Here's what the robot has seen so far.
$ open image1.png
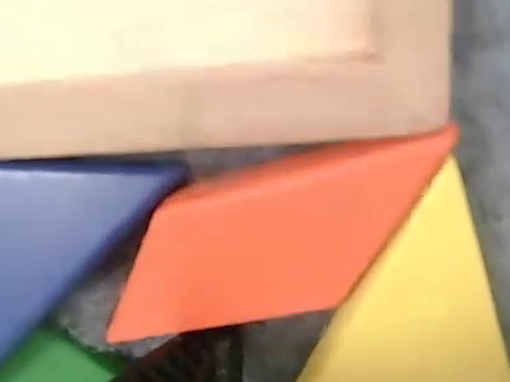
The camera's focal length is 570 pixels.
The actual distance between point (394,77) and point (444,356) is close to 5 centimeters.
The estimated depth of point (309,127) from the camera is 8 centimeters.
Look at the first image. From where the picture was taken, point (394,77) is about 8 centimeters away.
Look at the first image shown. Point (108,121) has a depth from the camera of 9 centimeters.
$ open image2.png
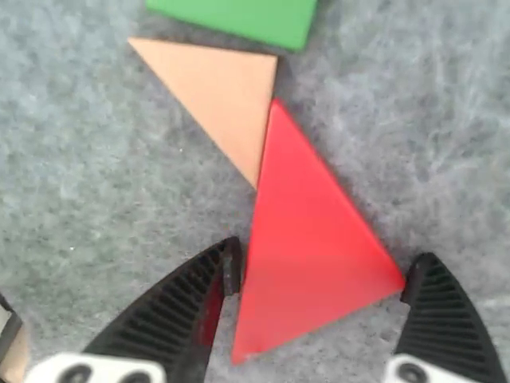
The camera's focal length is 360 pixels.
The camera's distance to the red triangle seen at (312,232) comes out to 10 centimeters.
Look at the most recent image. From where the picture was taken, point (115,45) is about 9 centimeters away.
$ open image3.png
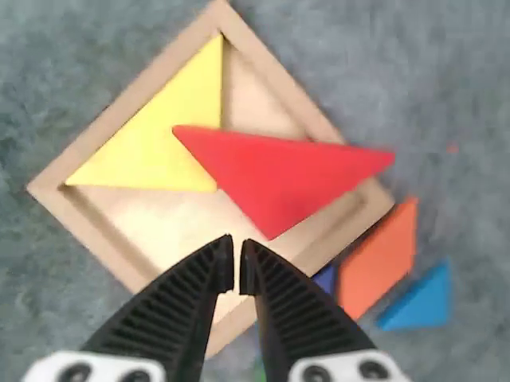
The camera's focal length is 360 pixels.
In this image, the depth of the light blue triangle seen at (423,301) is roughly 18 centimeters.
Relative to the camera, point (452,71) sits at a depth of 17 centimeters.
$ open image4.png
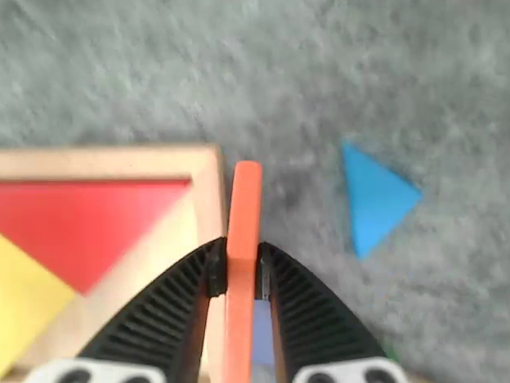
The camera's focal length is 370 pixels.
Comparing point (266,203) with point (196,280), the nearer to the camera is point (196,280).
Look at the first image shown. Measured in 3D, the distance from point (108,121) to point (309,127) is 3 centimeters.
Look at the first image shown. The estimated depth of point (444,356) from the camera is 9 centimeters.
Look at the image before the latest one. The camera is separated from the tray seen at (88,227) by 17 centimeters.
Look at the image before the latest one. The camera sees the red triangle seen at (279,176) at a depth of 16 centimeters.
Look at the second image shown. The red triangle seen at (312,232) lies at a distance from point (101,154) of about 6 centimeters.
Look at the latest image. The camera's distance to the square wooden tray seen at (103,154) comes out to 13 centimeters.
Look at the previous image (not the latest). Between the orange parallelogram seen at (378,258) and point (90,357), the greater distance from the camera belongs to the orange parallelogram seen at (378,258).
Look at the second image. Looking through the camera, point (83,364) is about 7 centimeters away.
